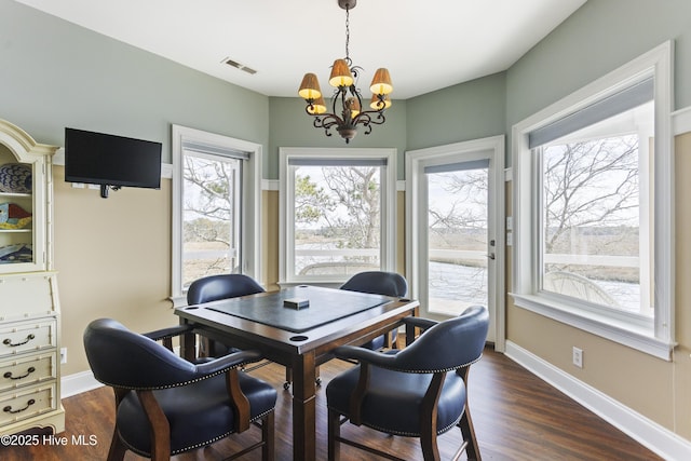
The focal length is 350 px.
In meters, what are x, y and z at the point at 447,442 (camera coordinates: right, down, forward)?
(0.58, 1.20, 1.95)

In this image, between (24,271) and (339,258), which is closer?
(24,271)

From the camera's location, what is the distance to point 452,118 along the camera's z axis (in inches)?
143

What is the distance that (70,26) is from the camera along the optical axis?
8.26ft

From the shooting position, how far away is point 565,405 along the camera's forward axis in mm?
2348

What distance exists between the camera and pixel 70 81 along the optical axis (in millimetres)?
2523

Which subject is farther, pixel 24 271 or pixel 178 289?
pixel 178 289

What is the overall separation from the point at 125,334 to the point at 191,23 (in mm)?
2330

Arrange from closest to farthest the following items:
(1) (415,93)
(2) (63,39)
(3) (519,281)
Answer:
(2) (63,39), (3) (519,281), (1) (415,93)

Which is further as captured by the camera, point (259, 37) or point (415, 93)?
point (415, 93)

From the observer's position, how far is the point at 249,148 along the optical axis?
3736 mm

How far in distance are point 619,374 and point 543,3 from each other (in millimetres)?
2435

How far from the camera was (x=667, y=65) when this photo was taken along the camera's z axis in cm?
180

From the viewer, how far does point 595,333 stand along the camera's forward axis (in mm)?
2271

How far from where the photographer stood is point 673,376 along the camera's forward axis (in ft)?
5.92

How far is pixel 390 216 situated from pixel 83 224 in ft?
9.25

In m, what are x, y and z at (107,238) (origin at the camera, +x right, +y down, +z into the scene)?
(-1.86, 0.06, 2.70)

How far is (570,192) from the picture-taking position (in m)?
2.72

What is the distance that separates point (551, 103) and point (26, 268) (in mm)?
3775

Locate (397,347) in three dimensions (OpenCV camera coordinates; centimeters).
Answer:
(53, 118, 348)

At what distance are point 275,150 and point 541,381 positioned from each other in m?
3.36

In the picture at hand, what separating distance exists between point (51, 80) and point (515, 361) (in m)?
4.29

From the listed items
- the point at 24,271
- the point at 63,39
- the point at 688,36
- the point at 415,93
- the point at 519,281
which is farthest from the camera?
the point at 415,93
